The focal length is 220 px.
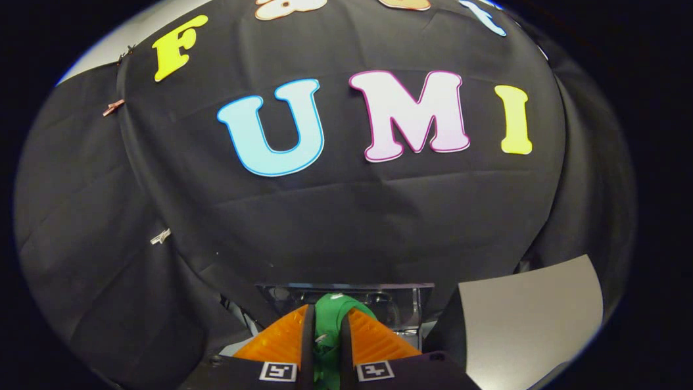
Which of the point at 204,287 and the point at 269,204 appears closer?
the point at 269,204

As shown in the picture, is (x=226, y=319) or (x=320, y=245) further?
(x=226, y=319)

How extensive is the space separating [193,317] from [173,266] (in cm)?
37.5

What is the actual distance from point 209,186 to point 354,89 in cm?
61.5

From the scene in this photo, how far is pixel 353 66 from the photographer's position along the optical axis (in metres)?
0.52

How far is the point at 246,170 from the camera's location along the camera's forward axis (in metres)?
0.65

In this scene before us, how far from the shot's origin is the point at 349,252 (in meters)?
0.80

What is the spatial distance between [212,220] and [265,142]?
1.422 ft

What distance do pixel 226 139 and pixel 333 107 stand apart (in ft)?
1.17

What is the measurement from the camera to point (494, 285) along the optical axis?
29.5 centimetres

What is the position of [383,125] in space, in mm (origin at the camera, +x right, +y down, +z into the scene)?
(112, -238, 602)

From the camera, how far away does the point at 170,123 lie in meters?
0.55

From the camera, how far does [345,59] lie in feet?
1.67

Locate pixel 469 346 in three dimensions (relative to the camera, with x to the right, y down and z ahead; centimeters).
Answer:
(19.6, 25.0, 20.2)

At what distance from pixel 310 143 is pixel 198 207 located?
1.743 ft

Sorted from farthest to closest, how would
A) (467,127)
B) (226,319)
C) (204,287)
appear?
(226,319) > (204,287) > (467,127)

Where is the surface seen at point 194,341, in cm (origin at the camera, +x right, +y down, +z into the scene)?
(-82.2, 88.9, 67.2)

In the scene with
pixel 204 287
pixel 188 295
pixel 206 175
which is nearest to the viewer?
pixel 206 175

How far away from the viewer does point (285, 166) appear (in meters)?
0.65

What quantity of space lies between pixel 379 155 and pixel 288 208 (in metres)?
0.36

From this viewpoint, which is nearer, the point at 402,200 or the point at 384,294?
the point at 384,294

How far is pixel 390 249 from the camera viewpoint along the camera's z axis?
2.617 ft

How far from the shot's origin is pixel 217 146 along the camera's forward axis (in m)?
0.61
